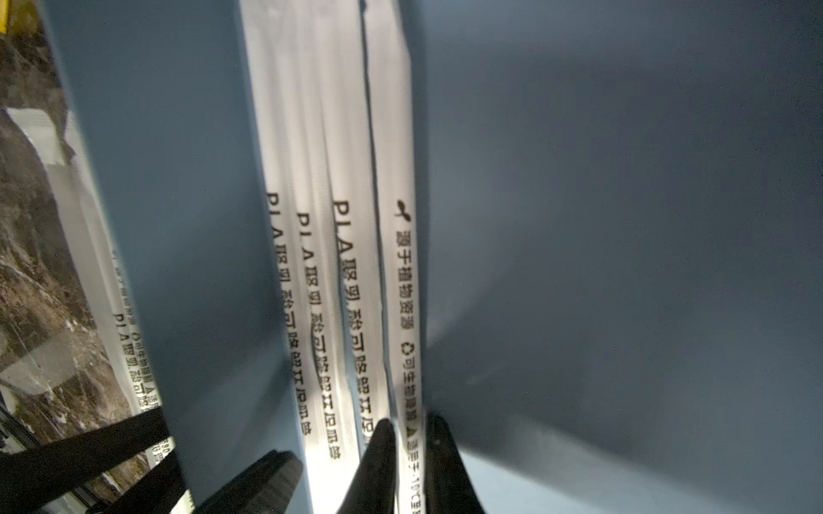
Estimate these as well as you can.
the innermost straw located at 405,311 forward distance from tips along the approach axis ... 0.6 cm
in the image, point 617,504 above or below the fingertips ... below
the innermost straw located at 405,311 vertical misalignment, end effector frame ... up: 4.0 cm
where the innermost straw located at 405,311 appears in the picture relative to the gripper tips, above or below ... above
